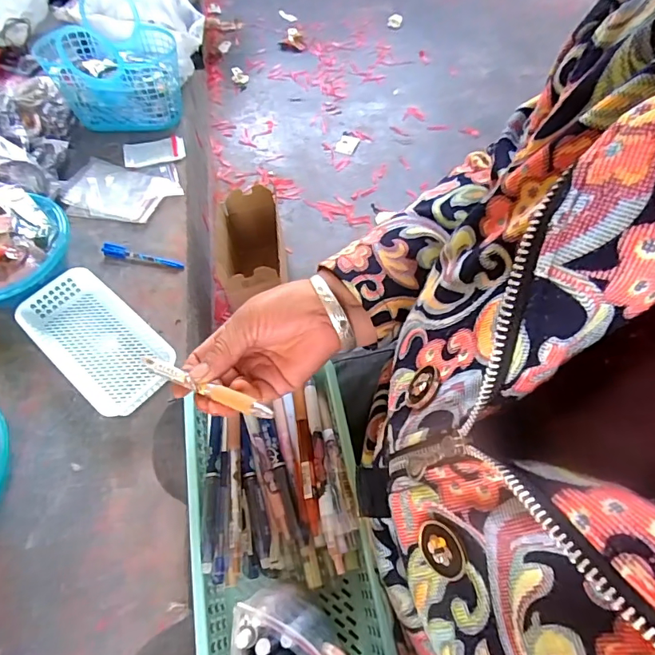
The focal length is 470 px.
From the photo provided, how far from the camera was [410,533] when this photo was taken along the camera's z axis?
0.22 m

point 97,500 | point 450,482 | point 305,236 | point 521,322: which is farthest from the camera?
point 305,236

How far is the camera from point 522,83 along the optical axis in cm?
137.3

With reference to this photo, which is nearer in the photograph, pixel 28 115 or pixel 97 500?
pixel 97 500

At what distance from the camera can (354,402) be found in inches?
17.01

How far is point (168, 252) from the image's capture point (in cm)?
84.4

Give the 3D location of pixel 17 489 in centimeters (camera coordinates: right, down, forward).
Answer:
(-42.9, 22.3, 64.5)

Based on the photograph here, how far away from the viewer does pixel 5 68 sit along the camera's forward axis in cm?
117.3

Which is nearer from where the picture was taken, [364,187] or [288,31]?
[364,187]

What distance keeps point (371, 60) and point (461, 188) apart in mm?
1320

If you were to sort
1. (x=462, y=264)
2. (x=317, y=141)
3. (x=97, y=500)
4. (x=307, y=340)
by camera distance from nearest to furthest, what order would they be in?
(x=462, y=264) → (x=307, y=340) → (x=97, y=500) → (x=317, y=141)

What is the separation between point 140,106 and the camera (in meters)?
0.96

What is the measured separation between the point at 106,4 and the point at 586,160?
1.20 meters

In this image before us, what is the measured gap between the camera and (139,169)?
0.96 m

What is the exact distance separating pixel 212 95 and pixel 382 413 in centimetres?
134.8

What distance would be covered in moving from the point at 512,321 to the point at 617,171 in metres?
0.05

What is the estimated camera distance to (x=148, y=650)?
1.221 ft

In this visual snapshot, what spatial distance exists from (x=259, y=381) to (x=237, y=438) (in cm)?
6.5

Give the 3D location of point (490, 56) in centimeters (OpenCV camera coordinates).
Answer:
(52.3, -87.1, 147.4)

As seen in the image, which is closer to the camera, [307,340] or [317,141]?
[307,340]

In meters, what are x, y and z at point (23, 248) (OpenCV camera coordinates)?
(-0.499, -0.131, 0.752)

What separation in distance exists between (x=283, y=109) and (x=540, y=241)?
1374 millimetres

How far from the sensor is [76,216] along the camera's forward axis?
890mm
